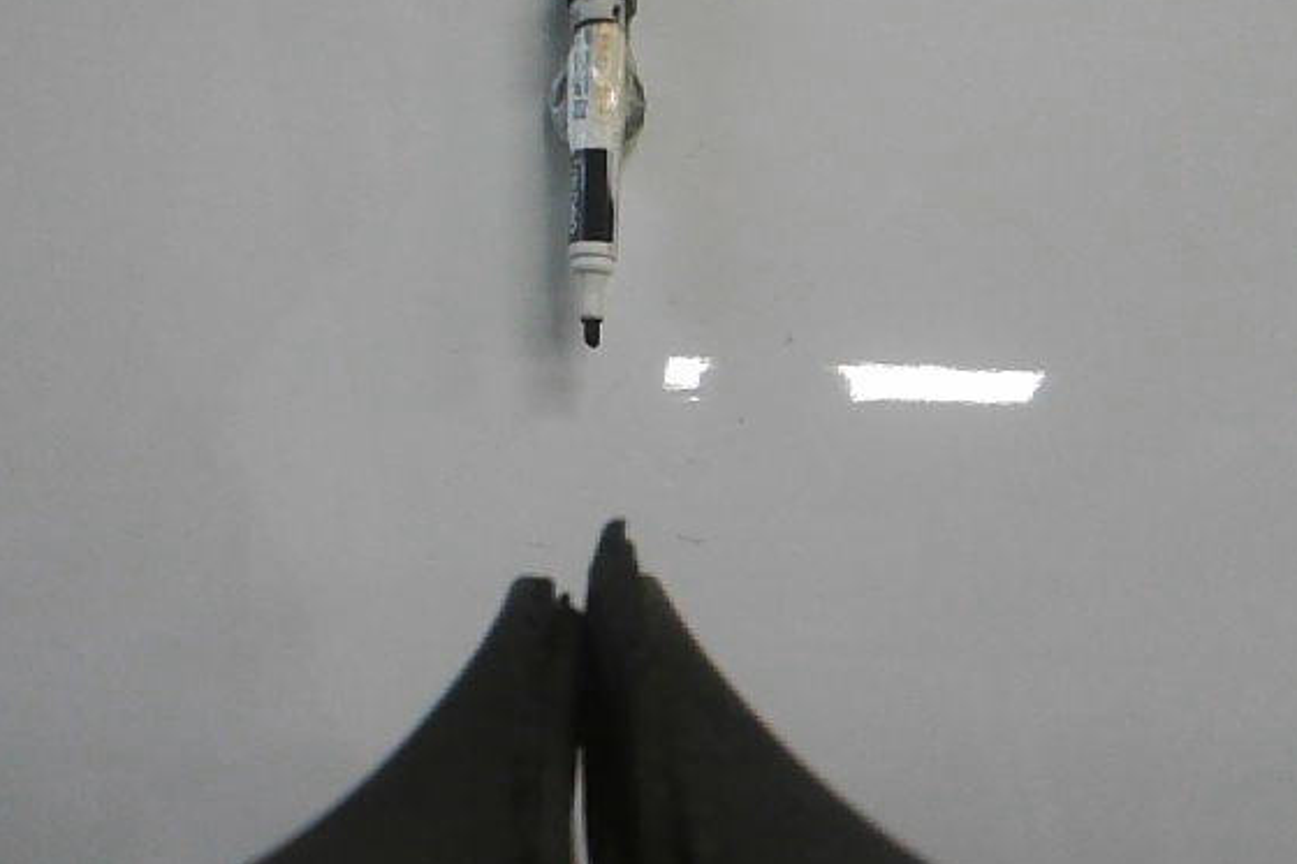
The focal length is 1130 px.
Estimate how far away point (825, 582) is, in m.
0.357
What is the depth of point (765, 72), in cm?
36.8
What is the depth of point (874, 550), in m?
0.358
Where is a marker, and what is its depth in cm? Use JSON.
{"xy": [596, 91], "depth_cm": 33.9}
